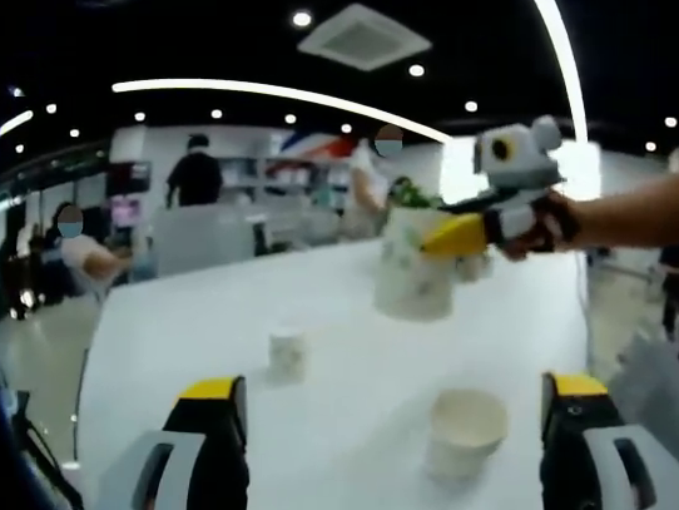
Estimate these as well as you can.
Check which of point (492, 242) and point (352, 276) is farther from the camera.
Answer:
That's point (352, 276).
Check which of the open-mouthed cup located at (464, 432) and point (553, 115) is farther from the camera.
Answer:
That's point (553, 115).
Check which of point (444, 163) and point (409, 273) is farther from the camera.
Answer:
That's point (444, 163).
